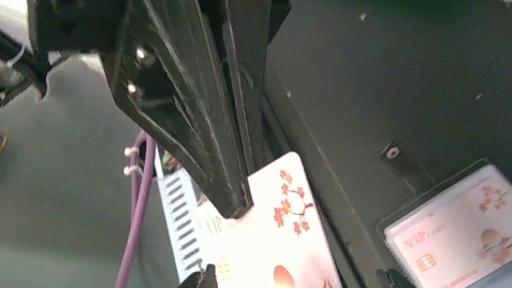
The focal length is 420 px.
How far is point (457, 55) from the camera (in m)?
0.372
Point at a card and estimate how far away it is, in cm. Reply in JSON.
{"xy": [476, 228], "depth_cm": 29.2}
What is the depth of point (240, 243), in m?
0.148
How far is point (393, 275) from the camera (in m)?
0.085
